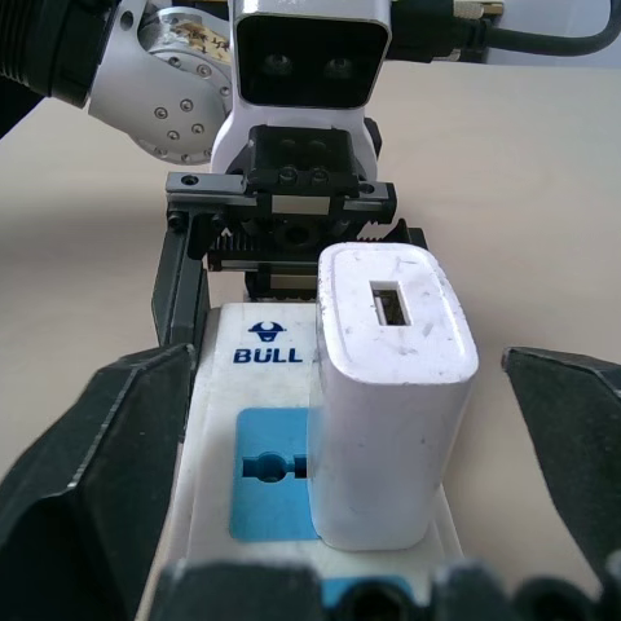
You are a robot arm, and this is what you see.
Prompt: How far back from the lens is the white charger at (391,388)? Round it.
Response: About 8 cm

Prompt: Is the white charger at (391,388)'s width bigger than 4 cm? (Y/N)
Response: N

